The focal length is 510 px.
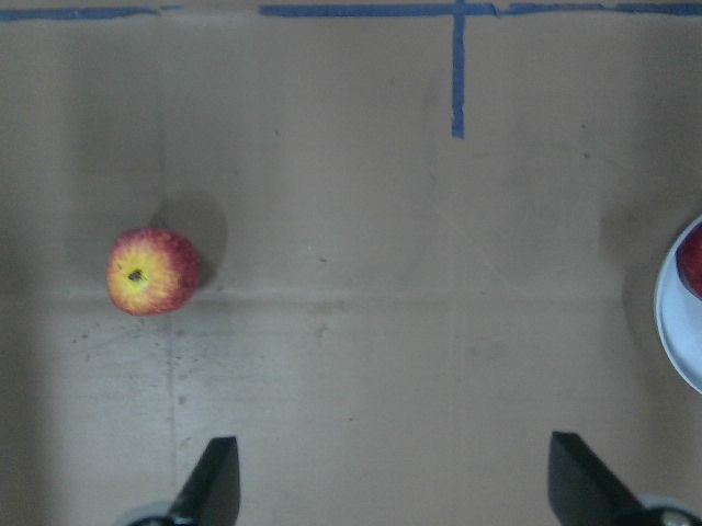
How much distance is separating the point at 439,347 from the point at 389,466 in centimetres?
11.5

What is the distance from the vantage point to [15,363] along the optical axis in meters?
0.45

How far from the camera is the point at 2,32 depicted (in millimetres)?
419

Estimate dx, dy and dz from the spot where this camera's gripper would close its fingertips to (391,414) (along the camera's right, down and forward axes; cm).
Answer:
(2.2, 7.4, 28.5)

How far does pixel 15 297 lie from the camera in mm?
440

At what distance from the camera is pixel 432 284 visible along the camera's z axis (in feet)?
1.43

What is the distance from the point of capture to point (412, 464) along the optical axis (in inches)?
17.67

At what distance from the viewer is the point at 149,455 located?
1.475ft

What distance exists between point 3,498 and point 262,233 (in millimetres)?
334

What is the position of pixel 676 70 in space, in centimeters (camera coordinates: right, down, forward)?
(26.7, -16.0, 41.7)

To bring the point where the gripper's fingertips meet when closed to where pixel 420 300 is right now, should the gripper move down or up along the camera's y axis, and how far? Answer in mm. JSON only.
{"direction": "up", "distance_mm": 27}

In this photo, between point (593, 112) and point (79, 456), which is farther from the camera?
point (79, 456)

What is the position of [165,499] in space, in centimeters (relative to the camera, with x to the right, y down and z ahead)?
(-16.7, 20.9, 45.3)

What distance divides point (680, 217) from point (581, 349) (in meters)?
0.14

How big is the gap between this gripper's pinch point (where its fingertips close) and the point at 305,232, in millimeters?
289

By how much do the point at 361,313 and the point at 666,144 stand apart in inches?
11.48

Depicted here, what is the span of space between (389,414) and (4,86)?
0.43 metres

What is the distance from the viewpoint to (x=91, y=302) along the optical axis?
1.443 feet

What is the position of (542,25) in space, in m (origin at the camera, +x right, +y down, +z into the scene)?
(0.155, -0.196, 0.415)

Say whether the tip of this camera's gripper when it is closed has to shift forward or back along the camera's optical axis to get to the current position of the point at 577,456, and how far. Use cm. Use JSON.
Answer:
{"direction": "back", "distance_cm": 3.2}

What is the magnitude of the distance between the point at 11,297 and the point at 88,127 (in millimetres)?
163

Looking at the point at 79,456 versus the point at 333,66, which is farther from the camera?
the point at 79,456

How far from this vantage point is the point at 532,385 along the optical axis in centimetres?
44.2

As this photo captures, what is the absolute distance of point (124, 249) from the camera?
37.6 cm
